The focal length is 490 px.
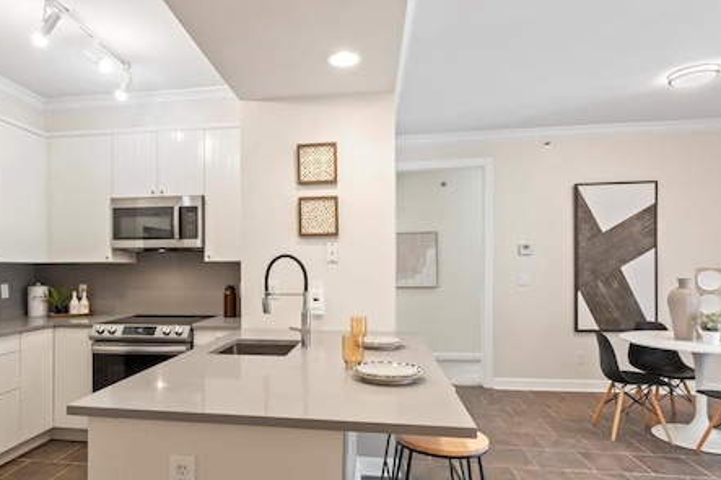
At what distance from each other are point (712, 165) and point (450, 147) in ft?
7.77

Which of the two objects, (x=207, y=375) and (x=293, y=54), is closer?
(x=207, y=375)

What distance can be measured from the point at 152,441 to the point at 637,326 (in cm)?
435

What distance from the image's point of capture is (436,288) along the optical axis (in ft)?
21.5

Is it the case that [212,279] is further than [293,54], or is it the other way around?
[212,279]

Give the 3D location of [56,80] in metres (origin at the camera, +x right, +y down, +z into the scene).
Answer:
(-2.23, -1.17, 3.38)

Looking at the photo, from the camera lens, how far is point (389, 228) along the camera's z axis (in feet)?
9.60

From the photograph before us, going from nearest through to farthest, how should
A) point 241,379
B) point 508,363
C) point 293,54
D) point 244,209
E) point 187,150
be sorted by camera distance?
point 241,379 < point 293,54 < point 244,209 < point 187,150 < point 508,363

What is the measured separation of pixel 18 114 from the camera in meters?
3.50

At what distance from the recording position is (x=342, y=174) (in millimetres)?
2946

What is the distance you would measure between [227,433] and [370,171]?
187 centimetres

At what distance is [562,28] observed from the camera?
9.61ft

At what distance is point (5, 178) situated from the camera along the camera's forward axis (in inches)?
130

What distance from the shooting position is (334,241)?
295 centimetres

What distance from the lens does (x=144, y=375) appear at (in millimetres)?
1728

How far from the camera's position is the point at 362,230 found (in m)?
2.94

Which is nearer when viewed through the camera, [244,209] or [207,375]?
[207,375]

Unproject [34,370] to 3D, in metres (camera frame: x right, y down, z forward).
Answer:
(-2.21, 0.89, 3.11)

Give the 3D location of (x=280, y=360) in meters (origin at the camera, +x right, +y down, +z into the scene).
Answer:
(-0.34, 0.50, 2.03)

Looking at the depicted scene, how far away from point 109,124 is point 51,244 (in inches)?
42.4

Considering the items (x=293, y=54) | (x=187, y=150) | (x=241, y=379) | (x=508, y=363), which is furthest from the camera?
(x=508, y=363)

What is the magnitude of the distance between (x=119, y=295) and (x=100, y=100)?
1.61 meters

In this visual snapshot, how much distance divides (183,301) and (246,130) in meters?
1.71
